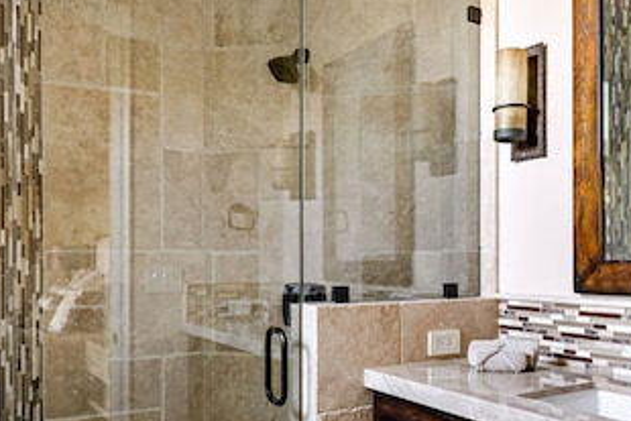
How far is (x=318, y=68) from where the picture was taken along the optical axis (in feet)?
7.36

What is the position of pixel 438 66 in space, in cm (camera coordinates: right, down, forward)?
(47, -54, 245)

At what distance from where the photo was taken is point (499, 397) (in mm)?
1563

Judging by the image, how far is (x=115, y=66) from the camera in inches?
78.9

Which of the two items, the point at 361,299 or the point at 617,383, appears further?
the point at 361,299

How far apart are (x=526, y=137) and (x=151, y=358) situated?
4.57ft

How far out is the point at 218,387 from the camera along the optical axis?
206 cm

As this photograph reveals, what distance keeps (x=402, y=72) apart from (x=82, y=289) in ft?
4.27

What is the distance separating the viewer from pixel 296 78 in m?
2.21

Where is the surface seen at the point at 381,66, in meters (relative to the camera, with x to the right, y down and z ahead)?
(0.25, -0.51, 2.37)

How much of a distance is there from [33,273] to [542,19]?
177 cm

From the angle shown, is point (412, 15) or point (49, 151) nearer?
point (49, 151)

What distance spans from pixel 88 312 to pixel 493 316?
4.33 ft

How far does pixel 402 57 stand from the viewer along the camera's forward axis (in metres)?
2.41

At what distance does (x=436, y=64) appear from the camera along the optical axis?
2.45 meters

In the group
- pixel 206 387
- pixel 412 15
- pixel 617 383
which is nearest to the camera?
pixel 617 383

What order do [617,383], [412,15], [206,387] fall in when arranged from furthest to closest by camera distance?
[412,15]
[206,387]
[617,383]

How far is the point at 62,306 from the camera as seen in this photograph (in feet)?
6.07

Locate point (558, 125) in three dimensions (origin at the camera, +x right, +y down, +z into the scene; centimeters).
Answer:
(81, -28, 212)

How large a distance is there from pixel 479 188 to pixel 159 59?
1193 mm

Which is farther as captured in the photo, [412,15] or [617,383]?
[412,15]

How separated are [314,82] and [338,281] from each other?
0.67 m

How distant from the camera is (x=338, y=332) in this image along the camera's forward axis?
1.99 m
